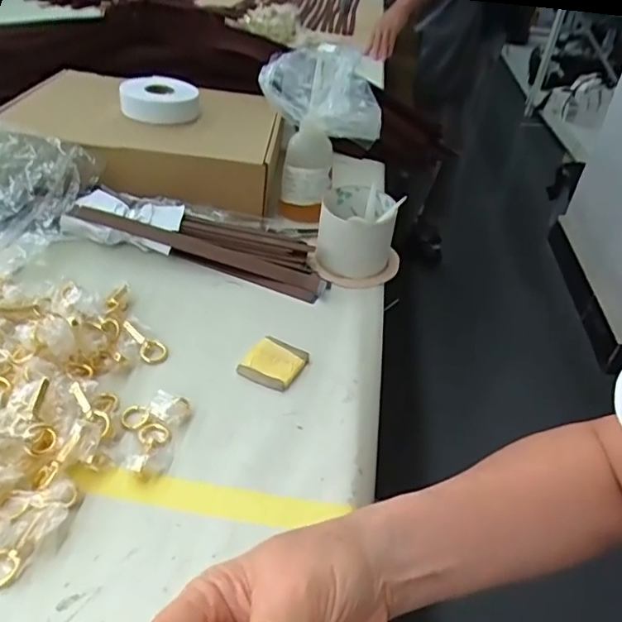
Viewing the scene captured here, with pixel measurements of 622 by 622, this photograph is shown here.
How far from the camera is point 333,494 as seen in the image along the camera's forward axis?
39.5 centimetres

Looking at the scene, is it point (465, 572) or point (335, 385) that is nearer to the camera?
point (465, 572)

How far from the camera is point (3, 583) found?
1.079 feet

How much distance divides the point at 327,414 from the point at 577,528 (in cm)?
19.2

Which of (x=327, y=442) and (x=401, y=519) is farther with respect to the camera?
(x=327, y=442)

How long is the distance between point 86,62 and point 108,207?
1.170 ft

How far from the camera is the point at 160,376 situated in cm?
47.6

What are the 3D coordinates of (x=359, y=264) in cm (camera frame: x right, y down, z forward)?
(5.2, -5.0, 61.6)

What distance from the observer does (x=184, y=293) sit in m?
0.566

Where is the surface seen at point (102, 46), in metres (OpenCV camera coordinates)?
(-0.296, -0.376, 0.813)

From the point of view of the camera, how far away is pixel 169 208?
617 mm

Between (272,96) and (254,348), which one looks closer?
(254,348)

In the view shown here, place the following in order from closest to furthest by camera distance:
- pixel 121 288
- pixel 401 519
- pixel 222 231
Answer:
pixel 401 519
pixel 121 288
pixel 222 231

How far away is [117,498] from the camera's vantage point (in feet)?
1.249

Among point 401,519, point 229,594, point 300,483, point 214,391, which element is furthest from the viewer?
point 214,391

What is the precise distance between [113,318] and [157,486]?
7.04 inches

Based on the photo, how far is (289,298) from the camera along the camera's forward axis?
0.585 meters

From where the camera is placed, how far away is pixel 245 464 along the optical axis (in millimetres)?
414

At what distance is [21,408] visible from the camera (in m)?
0.401

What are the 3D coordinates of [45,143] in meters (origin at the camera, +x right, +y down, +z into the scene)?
(-0.287, -0.181, 0.619)

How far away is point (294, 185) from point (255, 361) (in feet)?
0.868

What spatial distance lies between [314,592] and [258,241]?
427 millimetres
